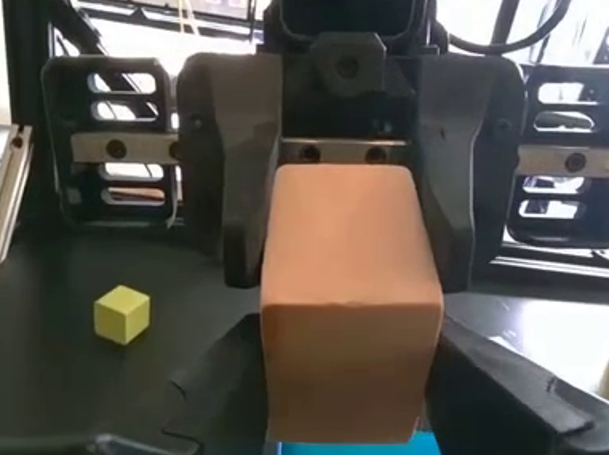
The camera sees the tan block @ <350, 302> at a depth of nine centimetres.
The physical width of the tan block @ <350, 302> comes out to three centimetres.
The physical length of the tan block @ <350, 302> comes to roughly six centimetres.
